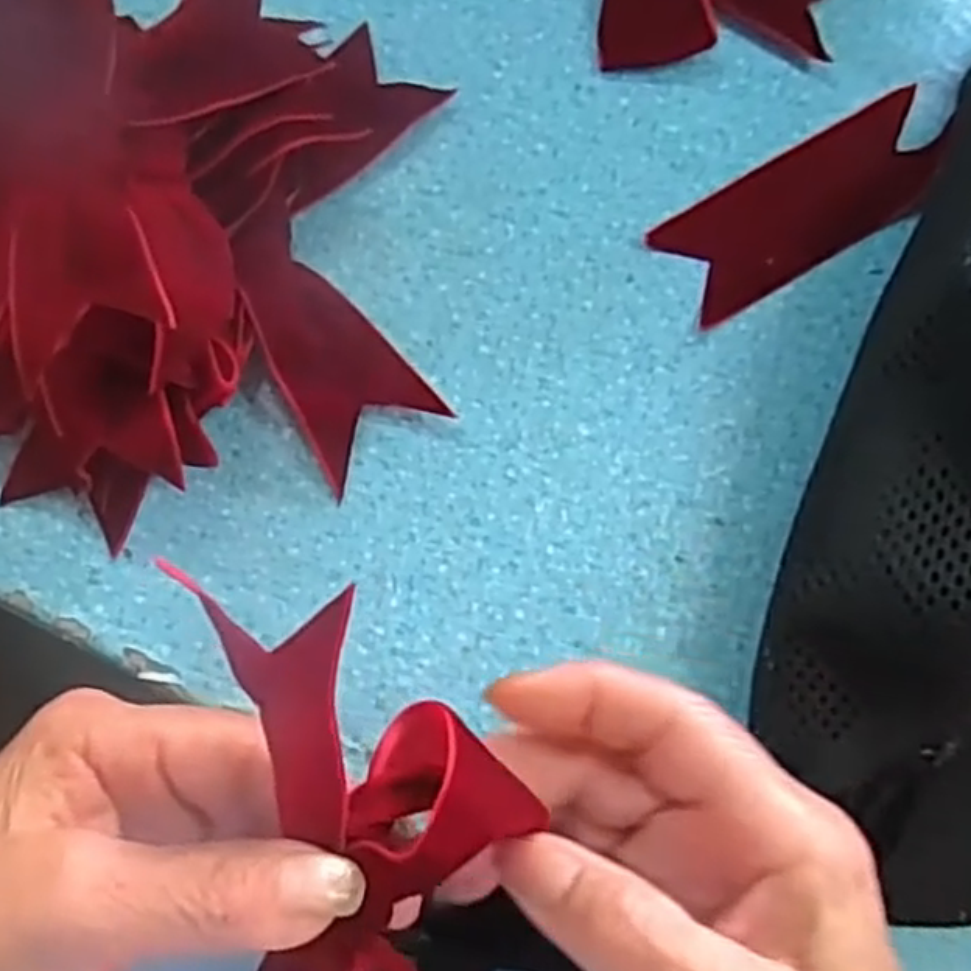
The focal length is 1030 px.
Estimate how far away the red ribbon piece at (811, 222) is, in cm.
34.0
